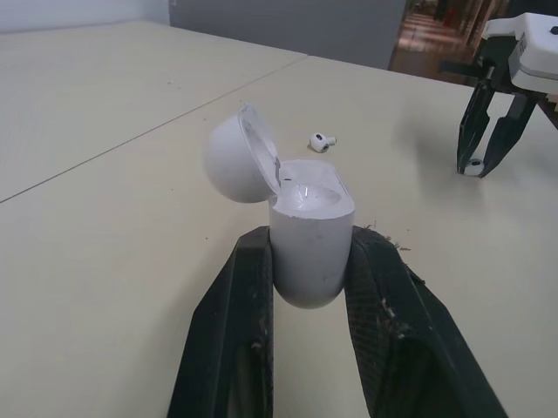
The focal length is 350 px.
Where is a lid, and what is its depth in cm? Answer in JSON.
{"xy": [241, 160], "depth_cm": 7.8}
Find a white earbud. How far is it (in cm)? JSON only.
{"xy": [320, 143], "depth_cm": 29.6}
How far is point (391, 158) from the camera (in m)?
0.30
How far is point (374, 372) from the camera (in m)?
0.07
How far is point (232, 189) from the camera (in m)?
0.08
